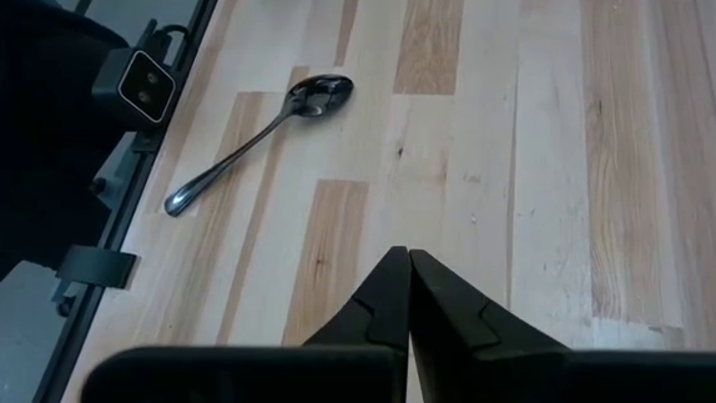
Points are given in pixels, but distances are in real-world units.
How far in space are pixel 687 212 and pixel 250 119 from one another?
0.303 m

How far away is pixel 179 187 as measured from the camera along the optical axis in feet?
1.023

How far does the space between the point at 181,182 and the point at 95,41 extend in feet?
2.111

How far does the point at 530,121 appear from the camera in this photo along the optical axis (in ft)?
0.891

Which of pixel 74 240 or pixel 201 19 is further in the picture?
pixel 74 240

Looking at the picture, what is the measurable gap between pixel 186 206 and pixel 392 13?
226 millimetres

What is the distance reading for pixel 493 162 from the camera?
0.266 m

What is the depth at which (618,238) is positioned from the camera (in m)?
0.231

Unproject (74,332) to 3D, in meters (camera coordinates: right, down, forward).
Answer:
(-0.195, 0.090, 0.284)

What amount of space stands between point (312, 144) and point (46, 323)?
48.69 inches

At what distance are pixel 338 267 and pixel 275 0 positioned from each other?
259 mm

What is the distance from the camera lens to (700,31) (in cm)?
27.0

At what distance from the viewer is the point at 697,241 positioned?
0.727ft

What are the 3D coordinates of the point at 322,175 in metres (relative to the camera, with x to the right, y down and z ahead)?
(-0.025, -0.019, 0.290)

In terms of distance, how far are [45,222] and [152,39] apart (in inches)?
21.53

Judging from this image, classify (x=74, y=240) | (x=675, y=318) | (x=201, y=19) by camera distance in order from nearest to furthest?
1. (x=675, y=318)
2. (x=201, y=19)
3. (x=74, y=240)

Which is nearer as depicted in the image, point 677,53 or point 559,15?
point 677,53

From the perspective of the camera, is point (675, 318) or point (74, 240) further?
point (74, 240)

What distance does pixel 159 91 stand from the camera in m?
0.324

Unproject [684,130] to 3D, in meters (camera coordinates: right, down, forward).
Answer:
(0.207, -0.045, 0.247)

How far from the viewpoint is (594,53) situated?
0.281 meters

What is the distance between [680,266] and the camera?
21.9 cm

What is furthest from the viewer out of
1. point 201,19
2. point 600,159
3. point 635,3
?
point 201,19
